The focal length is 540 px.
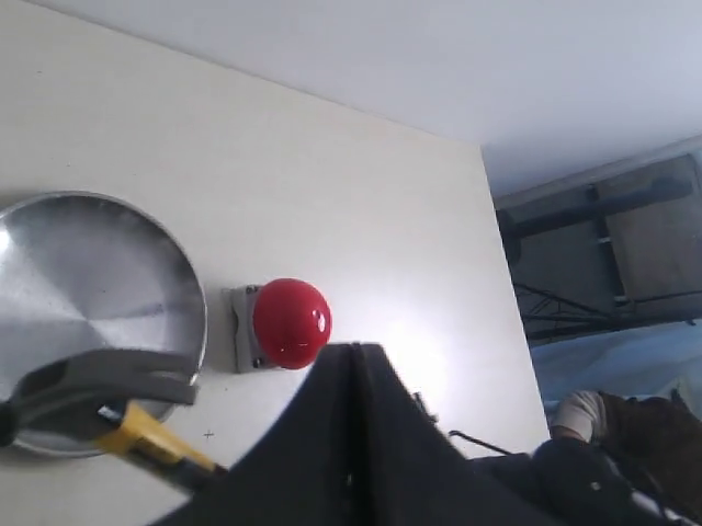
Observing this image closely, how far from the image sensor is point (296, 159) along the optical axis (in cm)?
65.8

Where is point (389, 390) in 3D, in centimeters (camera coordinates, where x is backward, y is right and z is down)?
(-9.3, 0.7, 2.6)

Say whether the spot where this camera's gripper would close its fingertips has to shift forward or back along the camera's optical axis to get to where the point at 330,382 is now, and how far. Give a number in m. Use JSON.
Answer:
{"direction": "back", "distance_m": 0.024}

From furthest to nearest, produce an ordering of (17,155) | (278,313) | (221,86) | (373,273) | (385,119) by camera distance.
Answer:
(385,119), (373,273), (221,86), (278,313), (17,155)

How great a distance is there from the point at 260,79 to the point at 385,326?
34.6cm

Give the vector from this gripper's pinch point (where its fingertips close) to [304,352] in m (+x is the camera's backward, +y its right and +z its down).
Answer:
(-0.390, -0.044, 0.076)

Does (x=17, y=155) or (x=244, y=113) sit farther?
(x=244, y=113)

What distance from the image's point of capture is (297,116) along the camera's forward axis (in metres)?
0.680

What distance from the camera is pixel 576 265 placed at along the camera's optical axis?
7.931 feet

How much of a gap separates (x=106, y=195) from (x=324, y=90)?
347mm

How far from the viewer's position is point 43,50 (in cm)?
45.6

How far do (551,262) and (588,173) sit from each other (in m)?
1.293

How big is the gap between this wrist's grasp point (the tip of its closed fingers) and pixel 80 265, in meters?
0.373

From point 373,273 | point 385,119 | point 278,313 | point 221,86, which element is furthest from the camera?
point 385,119

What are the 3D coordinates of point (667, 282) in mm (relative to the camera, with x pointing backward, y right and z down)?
(-2211, 1290, 178)

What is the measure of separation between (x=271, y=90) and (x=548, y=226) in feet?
4.830

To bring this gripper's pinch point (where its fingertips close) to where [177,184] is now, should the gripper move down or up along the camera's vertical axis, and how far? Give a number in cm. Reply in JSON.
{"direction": "up", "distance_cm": 8.3}

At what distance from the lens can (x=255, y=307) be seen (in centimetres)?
50.8

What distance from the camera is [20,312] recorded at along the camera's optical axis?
15.34 inches

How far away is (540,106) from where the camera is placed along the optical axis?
87.3 centimetres

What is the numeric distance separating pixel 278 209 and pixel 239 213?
0.056m

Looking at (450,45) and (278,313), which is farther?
(450,45)

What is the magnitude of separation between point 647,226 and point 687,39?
1763 mm

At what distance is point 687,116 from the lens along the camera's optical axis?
1040mm

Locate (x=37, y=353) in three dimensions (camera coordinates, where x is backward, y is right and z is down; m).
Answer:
(-0.393, -0.224, 0.083)

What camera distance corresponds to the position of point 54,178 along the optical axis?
43.6 centimetres
